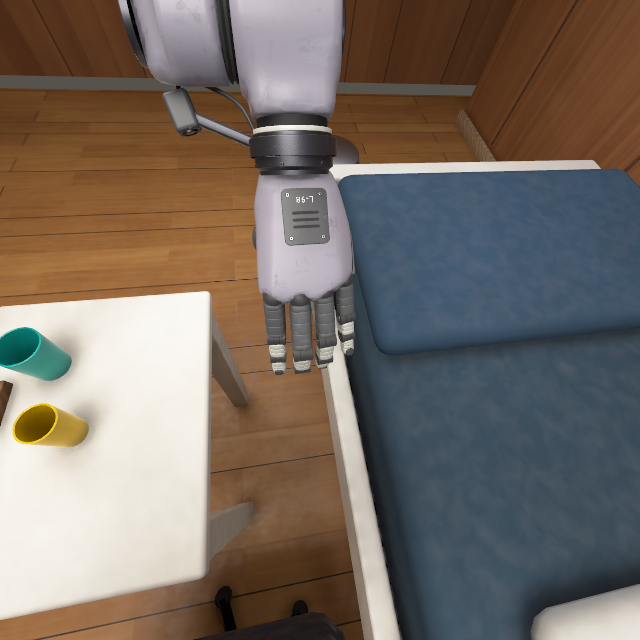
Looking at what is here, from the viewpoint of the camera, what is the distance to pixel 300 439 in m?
1.293

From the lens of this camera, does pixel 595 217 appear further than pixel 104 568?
Yes

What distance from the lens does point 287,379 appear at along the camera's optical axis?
140.9 cm

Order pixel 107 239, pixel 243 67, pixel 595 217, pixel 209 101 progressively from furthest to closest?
pixel 209 101 > pixel 107 239 > pixel 595 217 > pixel 243 67

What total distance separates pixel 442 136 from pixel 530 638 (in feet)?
9.286

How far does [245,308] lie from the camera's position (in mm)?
1564

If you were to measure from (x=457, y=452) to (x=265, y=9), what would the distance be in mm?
785

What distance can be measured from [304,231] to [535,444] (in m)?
0.797

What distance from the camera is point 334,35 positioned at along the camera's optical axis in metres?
0.185

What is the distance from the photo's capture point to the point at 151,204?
1841 millimetres

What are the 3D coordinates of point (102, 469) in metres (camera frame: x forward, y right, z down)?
(0.495, -0.348, 0.239)

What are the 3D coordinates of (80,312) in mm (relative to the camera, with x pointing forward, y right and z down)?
(619, -479, -15)

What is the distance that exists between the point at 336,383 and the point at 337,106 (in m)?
2.503

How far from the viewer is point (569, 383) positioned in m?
0.804

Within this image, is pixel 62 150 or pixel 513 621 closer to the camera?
pixel 513 621

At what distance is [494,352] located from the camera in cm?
82.8

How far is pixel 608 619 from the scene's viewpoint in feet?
1.625

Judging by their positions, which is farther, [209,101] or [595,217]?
[209,101]

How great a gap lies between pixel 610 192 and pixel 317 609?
176.3cm

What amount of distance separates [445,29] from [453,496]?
334.6 cm

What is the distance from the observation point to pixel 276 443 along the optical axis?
1.278m

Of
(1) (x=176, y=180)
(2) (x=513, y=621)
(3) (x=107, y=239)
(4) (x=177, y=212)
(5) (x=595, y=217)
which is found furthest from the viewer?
(1) (x=176, y=180)

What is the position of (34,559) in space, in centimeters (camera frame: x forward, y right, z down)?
(43.7, -40.3, 33.8)
